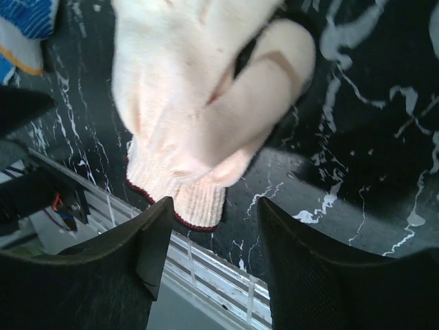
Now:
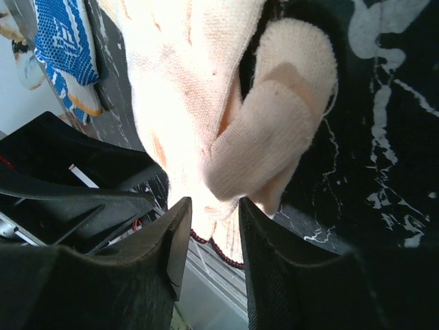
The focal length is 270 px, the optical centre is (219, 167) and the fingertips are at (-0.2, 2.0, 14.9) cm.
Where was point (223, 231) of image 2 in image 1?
[186, 196]
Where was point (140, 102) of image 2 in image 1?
[129, 66]
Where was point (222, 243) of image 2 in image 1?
[183, 208]
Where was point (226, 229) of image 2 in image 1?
[189, 195]
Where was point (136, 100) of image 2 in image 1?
[123, 64]
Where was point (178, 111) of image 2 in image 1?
[174, 78]
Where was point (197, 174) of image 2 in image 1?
[178, 139]
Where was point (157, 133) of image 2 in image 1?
[140, 98]
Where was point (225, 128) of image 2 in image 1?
[215, 98]
